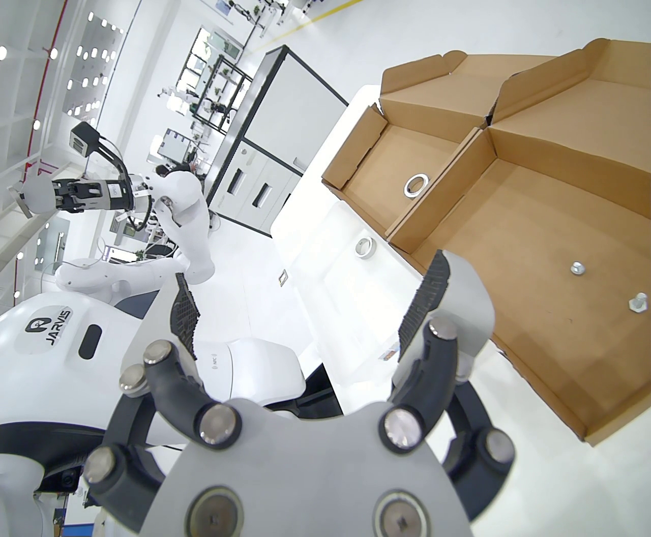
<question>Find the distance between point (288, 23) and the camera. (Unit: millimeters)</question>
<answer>4221 millimeters</answer>
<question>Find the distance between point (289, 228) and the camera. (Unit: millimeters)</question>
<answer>861 millimeters</answer>
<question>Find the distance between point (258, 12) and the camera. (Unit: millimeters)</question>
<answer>4535 millimeters</answer>
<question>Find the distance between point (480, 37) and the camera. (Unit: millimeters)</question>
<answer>1264 millimeters</answer>
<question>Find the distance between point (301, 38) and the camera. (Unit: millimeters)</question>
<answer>3692 millimeters</answer>
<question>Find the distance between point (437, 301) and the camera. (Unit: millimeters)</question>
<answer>78 millimeters</answer>
